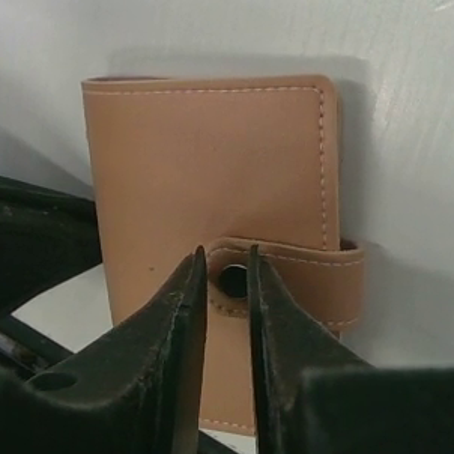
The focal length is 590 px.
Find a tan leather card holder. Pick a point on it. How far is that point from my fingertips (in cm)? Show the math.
Where the fingertips would meet: at (226, 270), depth ≈ 14.9 cm
Tan leather card holder: at (224, 166), depth ≈ 15.0 cm
Forward = object depth − fingertip depth = 15.0 − 14.9 = 0.1 cm
Right of the fingertips ≈ -0.1 cm
Down from the fingertips ≈ -2.6 cm
Distance = √(forward² + right² + down²) = √(0.1² + (-0.1)² + (-2.6)²) = 2.6 cm
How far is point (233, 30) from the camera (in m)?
0.159
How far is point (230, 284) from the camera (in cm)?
15.7
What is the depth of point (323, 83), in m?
0.137
